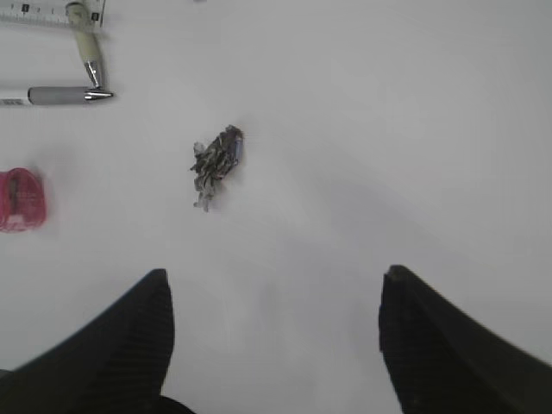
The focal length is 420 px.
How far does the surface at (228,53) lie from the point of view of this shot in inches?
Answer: 10.9 inches.
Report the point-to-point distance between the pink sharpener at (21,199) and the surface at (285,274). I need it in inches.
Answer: 7.0 inches.
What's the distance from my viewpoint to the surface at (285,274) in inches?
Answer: 10.7 inches.
